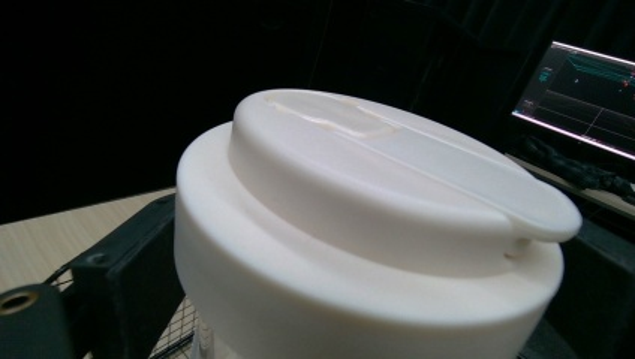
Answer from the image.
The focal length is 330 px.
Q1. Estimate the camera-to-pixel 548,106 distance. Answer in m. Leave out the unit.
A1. 1.45

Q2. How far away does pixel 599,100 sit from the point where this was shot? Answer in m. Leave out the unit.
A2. 1.35

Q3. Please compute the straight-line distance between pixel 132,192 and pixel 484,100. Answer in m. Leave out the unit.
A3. 1.43

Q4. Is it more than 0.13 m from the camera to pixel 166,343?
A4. yes

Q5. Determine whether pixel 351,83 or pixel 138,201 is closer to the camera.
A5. pixel 138,201

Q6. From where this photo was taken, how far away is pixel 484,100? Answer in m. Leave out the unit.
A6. 1.35

